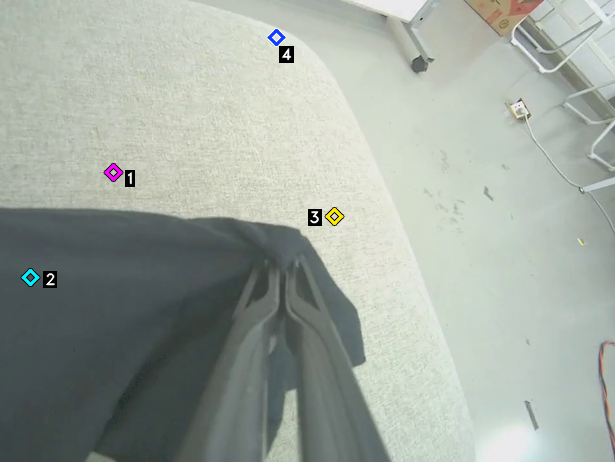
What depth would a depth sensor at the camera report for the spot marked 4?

33.2 cm

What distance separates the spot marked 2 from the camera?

11.2 cm

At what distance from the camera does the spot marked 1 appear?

16.7 cm

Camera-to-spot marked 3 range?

25.3 cm

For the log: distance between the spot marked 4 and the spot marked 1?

25.1 cm

